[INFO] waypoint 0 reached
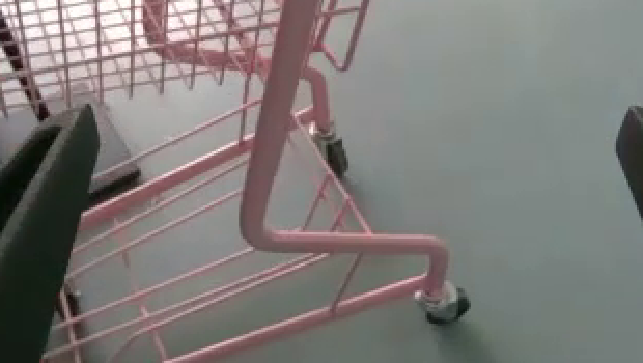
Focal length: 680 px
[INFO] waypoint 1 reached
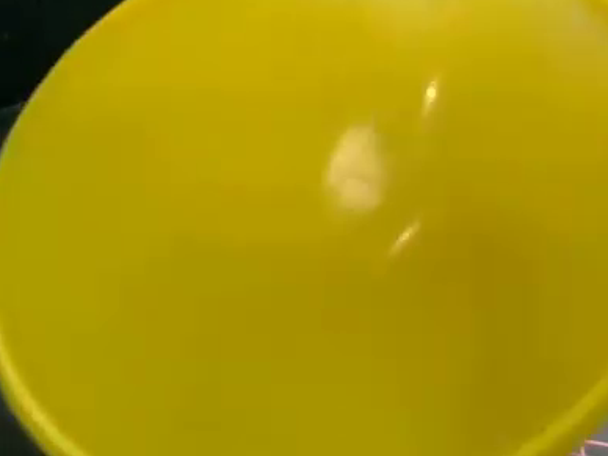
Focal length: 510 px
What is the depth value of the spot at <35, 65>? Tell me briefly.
From the lens, the spot at <35, 65> is about 0.60m away.

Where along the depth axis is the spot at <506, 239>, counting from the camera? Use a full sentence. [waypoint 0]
The distance from the camera to the spot at <506, 239> is 1.21m.

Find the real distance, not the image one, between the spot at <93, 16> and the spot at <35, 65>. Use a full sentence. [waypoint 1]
The distance separating the spot at <93, 16> and the spot at <35, 65> is roughly 0.13m.

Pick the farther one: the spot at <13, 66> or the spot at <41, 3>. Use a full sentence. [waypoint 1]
When the spot at <13, 66> and the spot at <41, 3> are compared by camera distance, the farther is the spot at <13, 66>.

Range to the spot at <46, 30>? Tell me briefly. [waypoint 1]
The camera is separated from the spot at <46, 30> by 0.55m.

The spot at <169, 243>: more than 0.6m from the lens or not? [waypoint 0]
Yes

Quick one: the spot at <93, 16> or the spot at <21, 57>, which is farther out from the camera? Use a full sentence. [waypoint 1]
Looking at the spot at <21, 57> and the spot at <93, 16>, the one further back is the spot at <21, 57>.

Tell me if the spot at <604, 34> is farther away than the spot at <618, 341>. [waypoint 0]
Yes

